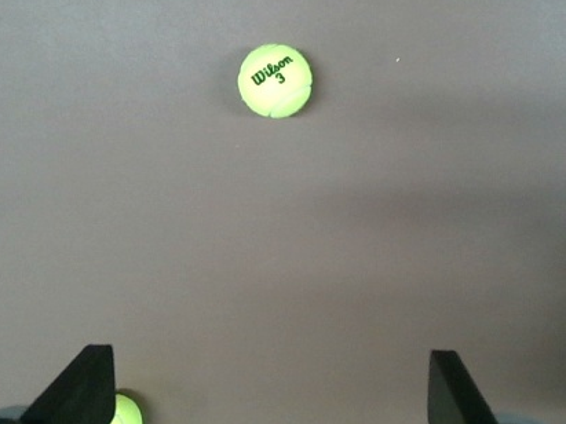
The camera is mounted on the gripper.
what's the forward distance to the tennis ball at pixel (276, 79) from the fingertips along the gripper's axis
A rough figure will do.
33 centimeters.

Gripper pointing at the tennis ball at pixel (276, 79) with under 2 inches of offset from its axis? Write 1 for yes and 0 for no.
0

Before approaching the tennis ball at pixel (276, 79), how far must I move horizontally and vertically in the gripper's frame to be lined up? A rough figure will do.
Left by 2 centimeters, up by 12 centimeters.

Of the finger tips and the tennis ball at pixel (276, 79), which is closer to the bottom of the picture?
The finger tips.

